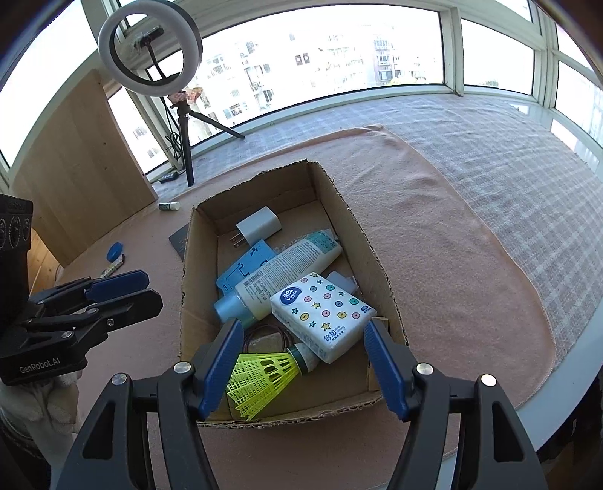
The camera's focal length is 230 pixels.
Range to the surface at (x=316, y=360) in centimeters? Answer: The estimated depth of the surface at (x=316, y=360) from the camera is 17.5 centimetres.
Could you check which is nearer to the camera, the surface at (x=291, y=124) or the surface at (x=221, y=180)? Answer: Checking the surface at (x=291, y=124) against the surface at (x=221, y=180), the one with less depth is the surface at (x=221, y=180).
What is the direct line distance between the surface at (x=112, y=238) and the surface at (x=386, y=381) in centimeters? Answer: The direct distance between the surface at (x=112, y=238) and the surface at (x=386, y=381) works out to 65.7 centimetres.
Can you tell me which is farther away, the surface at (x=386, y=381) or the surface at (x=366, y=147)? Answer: Out of the surface at (x=386, y=381) and the surface at (x=366, y=147), the one further from the camera is the surface at (x=366, y=147).
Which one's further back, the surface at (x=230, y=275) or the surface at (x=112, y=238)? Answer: Measured from the camera, the farther of the surface at (x=230, y=275) and the surface at (x=112, y=238) is the surface at (x=112, y=238).
